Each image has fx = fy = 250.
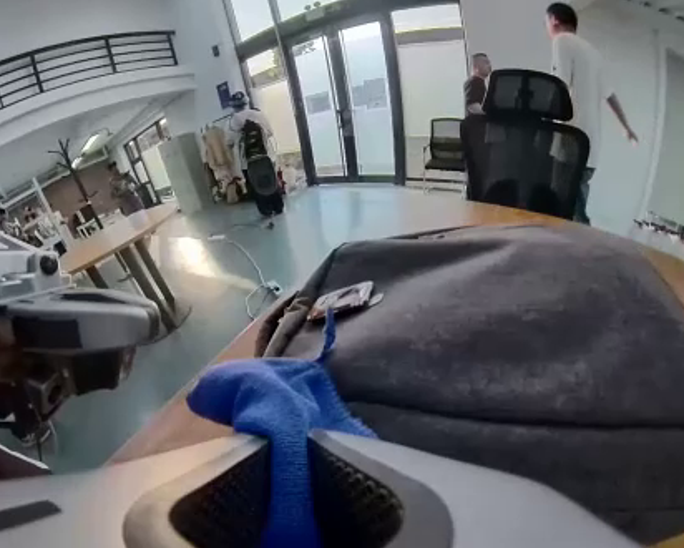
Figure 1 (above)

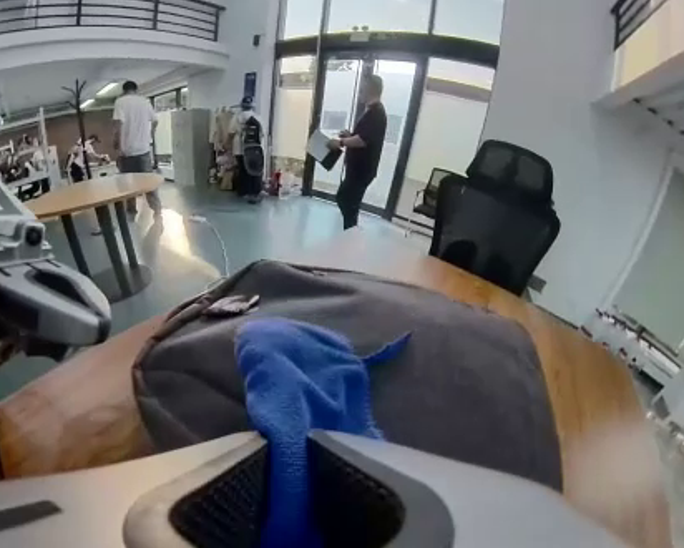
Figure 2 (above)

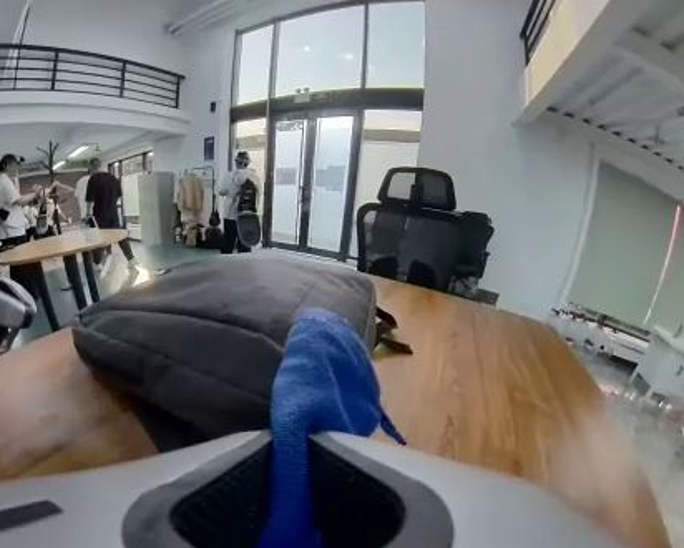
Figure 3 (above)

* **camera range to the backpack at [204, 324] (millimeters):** 182
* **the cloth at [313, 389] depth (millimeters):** 107
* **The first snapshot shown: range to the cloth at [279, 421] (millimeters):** 92
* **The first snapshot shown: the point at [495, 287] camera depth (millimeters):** 168
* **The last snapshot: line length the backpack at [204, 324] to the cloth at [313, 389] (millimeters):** 126
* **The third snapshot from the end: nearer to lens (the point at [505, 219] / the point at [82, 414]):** point at [505, 219]
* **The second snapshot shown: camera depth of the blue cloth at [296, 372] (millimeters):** 112
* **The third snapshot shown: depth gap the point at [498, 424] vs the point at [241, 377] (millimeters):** 138
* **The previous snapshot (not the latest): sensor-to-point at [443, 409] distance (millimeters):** 144
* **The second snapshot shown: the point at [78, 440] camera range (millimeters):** 142
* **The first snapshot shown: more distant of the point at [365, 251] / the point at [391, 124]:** point at [391, 124]
